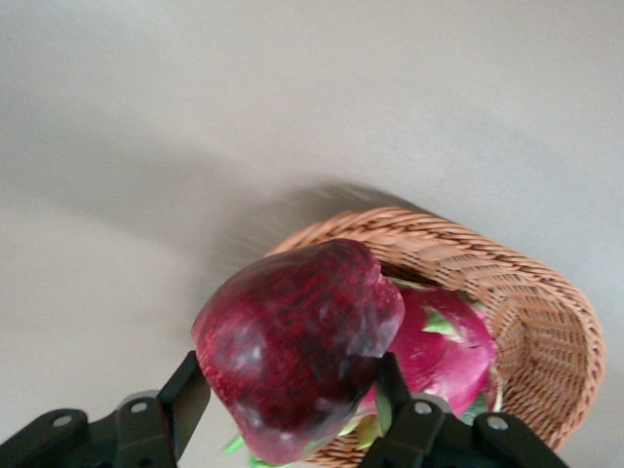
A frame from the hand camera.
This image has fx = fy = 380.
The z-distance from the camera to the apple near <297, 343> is 12.0 centimeters.
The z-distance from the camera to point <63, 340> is 33.2 centimeters.
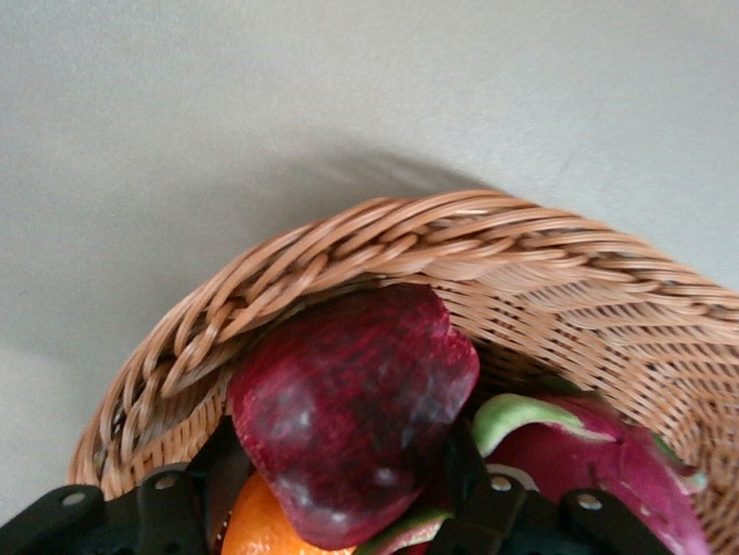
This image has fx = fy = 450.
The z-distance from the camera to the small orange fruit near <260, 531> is 15.8 centimeters.
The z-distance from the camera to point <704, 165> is 20.0 centimeters.
